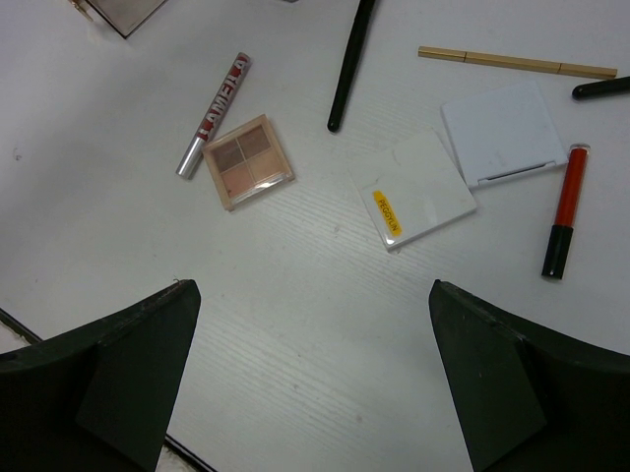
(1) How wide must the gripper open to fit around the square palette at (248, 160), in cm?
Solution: 6.9cm.
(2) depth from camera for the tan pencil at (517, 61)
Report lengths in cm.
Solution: 31.4cm.
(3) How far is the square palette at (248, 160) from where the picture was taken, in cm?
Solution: 34.6cm.
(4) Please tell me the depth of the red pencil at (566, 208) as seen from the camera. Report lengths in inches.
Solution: 10.9in.
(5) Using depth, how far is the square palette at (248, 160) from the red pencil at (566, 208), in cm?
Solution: 25.5cm.
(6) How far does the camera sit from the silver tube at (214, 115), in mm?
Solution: 360mm.
